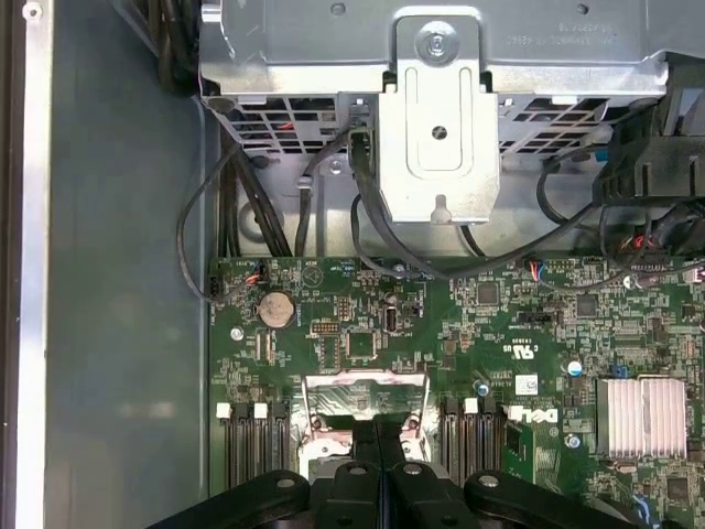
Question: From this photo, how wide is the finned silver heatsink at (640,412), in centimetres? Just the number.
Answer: 4.9

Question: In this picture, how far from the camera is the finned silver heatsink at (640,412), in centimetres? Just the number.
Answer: 24.4

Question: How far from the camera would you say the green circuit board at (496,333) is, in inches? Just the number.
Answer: 10.0

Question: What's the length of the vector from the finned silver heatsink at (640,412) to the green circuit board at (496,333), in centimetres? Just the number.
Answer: 9.1

